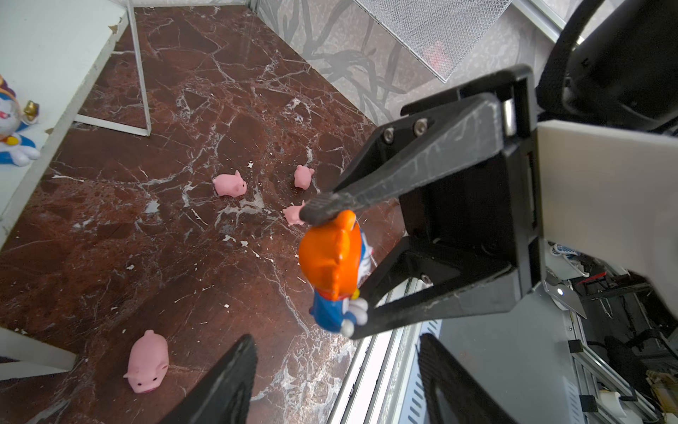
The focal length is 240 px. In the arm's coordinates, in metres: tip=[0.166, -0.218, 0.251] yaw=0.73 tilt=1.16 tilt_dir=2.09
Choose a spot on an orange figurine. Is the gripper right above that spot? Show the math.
Orange figurine: at (330, 257)
Where the gripper would land: (242, 386)
Gap right in the image ≈ -0.015 m (measured in the arm's xy plane; from this camera angle, the point appears right of the landing spot)
Gap up in the image ≈ 0.023 m
Image right, in the arm's axes = (cos(yaw), sin(yaw)) = (cos(0.73), sin(0.73)) = (0.745, 0.667)
Image up, in the arm's axes = (-sin(yaw), cos(yaw)) = (-0.667, 0.745)
Move = gap right × image right + gap up × image up = -0.015 × (0.745, 0.667) + 0.023 × (-0.667, 0.745) = (-0.027, 0.007) m
Target = tip + move = (0.166, -0.218) + (-0.027, 0.007) = (0.139, -0.211) m
Distance to move = √((-0.027)² + 0.007²) = 0.028 m
Lined up (within 0.02 m)? 0.028 ≥ 0.02, so no
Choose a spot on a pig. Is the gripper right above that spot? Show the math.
Pig: at (291, 216)
Where the gripper would land: (242, 386)
Gap right in the image ≈ 0.027 m
Gap up in the image ≈ 0.215 m
Image right, in the arm's axes = (cos(yaw), sin(yaw)) = (cos(0.73), sin(0.73)) = (0.745, 0.667)
Image up, in the arm's axes = (-sin(yaw), cos(yaw)) = (-0.667, 0.745)
Move = gap right × image right + gap up × image up = 0.027 × (0.745, 0.667) + 0.215 × (-0.667, 0.745) = (-0.123, 0.178) m
Target = tip + move = (0.166, -0.218) + (-0.123, 0.178) = (0.043, -0.040) m
Distance to move = √((-0.123)² + 0.178²) = 0.216 m
Lined up (within 0.02 m)? 0.216 ≥ 0.02, so no
